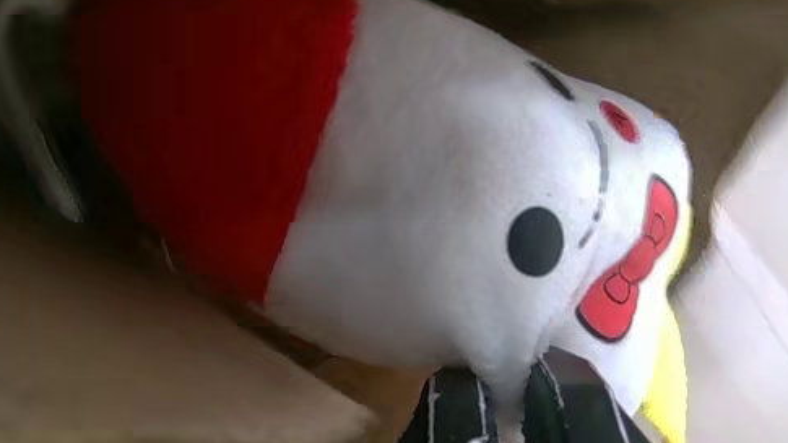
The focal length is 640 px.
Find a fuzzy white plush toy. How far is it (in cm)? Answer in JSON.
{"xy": [413, 219], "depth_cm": 8.1}
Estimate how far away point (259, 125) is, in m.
0.09
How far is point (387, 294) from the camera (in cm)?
8.6
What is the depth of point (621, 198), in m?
0.10
